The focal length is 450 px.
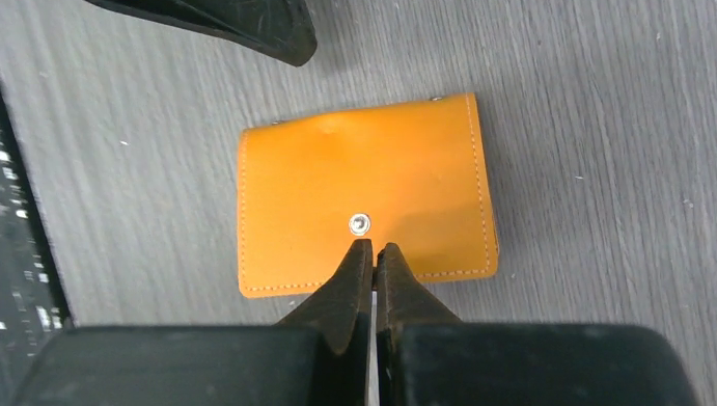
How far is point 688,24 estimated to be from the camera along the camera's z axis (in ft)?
0.578

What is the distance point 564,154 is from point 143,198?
0.205 meters

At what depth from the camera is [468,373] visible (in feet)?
0.105

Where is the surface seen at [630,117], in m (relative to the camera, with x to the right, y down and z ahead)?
(0.117, -0.037, 0.186)

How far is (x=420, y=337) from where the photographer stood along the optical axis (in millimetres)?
35

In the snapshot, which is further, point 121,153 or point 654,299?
point 121,153

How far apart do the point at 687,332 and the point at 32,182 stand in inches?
13.05

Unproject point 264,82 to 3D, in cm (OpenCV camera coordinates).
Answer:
(-4.4, -5.6, 21.2)

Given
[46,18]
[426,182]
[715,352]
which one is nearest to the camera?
[426,182]

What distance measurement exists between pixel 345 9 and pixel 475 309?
0.151 metres

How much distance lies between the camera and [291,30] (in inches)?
6.18

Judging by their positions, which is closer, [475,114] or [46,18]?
[475,114]

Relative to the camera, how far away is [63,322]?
0.831 feet

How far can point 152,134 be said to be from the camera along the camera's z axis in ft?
0.742

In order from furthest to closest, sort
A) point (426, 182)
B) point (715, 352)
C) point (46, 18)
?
point (46, 18) → point (715, 352) → point (426, 182)

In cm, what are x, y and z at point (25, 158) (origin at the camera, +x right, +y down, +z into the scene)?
(-17.3, -2.3, 24.1)

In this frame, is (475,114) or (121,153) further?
(121,153)

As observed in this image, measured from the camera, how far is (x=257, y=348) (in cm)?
3.4

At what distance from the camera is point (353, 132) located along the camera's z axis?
0.185m

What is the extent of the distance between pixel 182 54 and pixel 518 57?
6.13 inches

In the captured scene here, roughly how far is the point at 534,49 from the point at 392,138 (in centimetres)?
7.5

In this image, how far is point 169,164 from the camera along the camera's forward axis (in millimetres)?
227

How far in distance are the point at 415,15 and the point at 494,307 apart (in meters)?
0.139
